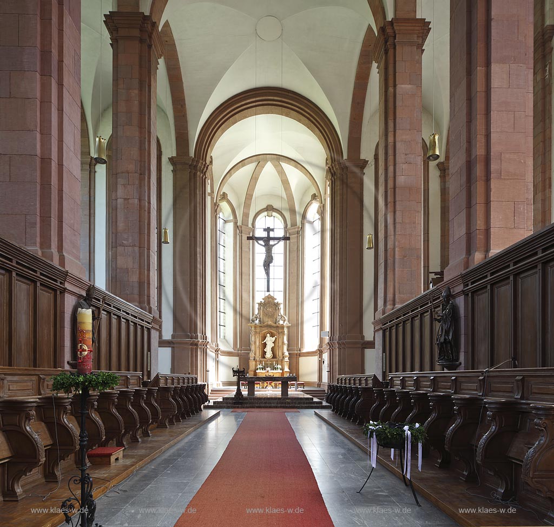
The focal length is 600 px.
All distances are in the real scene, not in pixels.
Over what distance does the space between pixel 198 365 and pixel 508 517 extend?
17.4 meters

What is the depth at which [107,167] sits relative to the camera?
19.5 meters

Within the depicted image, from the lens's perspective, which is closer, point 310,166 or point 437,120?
point 437,120

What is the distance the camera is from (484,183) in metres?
7.79

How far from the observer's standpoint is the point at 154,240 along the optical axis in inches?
523

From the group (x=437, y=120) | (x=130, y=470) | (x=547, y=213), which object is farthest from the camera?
(x=437, y=120)

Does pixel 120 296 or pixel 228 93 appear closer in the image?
pixel 120 296

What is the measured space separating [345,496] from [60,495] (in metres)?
2.34

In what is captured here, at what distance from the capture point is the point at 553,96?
1184 cm

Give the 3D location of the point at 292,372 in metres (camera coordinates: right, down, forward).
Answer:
(0.79, 5.59, 31.11)

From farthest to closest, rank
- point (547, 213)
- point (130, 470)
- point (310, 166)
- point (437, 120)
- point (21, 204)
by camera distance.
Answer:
point (310, 166) > point (437, 120) > point (547, 213) > point (21, 204) > point (130, 470)

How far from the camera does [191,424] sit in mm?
11539

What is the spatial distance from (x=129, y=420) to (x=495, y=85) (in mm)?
6339

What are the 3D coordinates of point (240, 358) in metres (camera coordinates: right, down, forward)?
(-1.90, 4.95, 31.45)

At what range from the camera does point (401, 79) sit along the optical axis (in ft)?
42.1

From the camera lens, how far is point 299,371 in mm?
31266

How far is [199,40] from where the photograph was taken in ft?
61.3

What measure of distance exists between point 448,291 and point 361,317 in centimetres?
1246

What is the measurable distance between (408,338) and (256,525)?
23.7ft

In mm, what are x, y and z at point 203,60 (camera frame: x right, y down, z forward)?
(-2372, -6515, 19422)

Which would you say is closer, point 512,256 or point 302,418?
point 512,256

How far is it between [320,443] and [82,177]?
13687 millimetres

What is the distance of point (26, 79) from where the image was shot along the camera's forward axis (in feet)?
24.3
